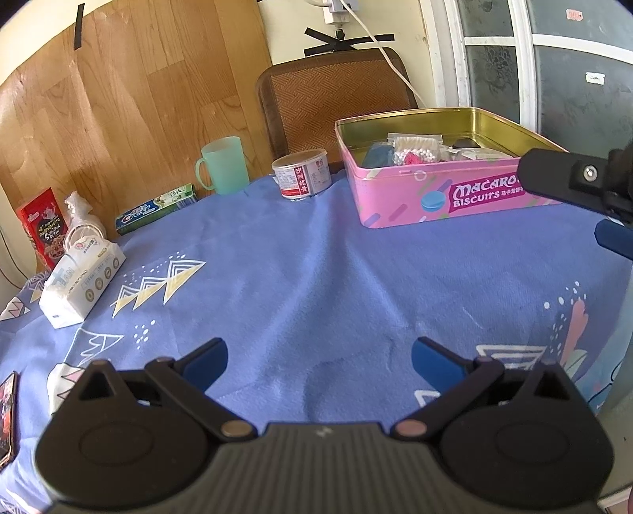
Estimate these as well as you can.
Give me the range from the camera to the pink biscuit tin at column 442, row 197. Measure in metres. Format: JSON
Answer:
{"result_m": 0.298}
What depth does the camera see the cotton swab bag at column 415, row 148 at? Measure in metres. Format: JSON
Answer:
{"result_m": 0.367}
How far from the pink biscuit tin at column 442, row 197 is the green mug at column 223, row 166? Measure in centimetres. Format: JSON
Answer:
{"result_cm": 41.2}
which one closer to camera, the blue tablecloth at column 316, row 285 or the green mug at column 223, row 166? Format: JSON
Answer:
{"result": "blue tablecloth"}
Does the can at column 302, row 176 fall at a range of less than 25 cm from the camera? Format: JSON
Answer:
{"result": false}
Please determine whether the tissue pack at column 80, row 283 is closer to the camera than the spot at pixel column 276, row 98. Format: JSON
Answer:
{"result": true}
